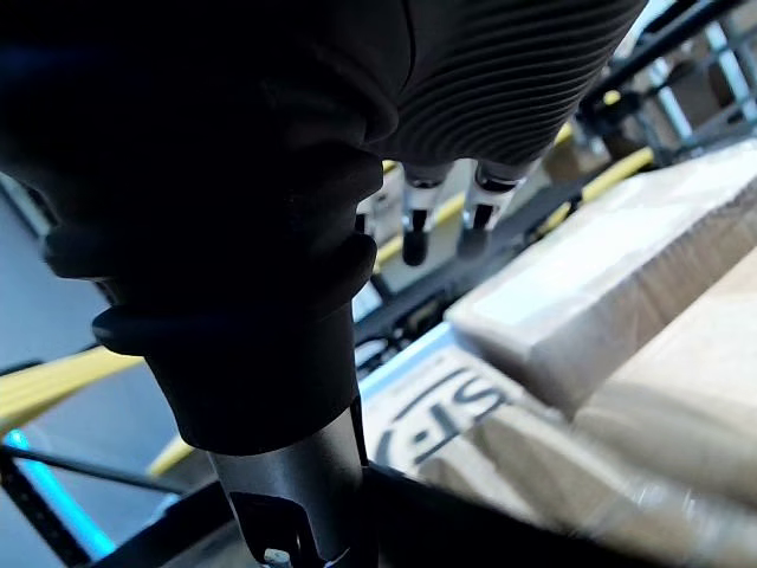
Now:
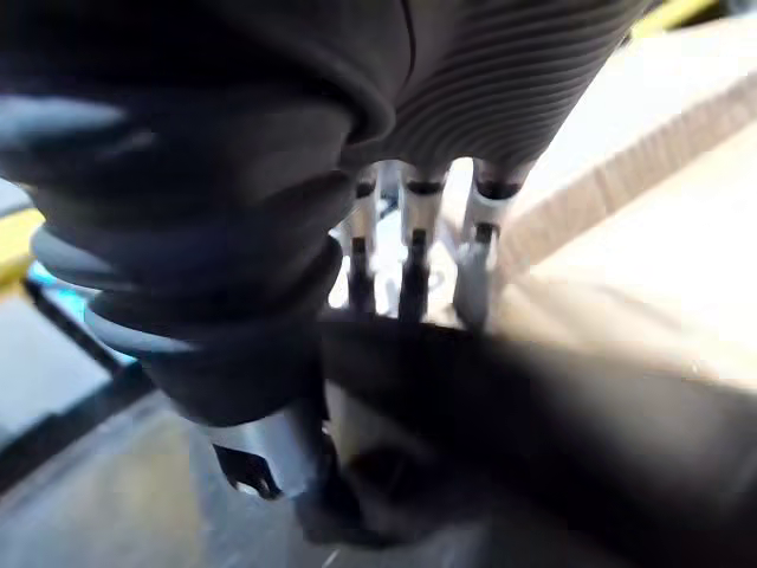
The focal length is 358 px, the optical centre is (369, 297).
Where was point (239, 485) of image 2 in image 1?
on the gripper
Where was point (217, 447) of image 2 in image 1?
on the gripper
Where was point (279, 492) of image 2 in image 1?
on the gripper
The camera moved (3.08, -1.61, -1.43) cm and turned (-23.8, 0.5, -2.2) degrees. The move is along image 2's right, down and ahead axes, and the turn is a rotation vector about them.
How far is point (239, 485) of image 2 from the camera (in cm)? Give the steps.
Same point in image 1: it moves with the camera, so can't triangulate
Depth by eye ≈ 9.3 cm
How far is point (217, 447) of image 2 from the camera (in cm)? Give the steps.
Same point in image 1: it moves with the camera, so can't triangulate
Depth by eye ≈ 8.5 cm
